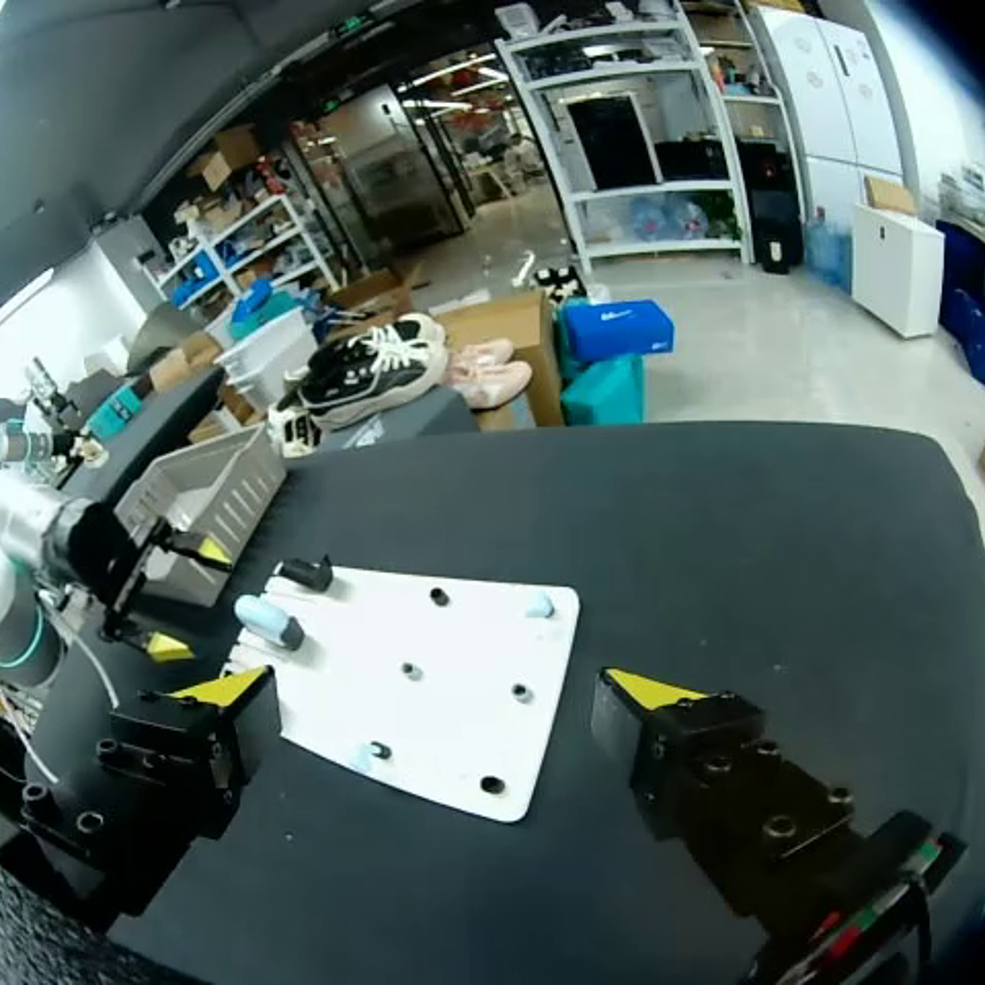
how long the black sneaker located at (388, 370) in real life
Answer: Around 27 cm.
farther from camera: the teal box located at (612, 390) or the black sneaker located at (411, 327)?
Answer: The teal box.
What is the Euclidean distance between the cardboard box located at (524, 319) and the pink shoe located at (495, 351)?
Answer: Around 26 cm.
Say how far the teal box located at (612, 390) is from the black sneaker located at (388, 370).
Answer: Around 70 cm.
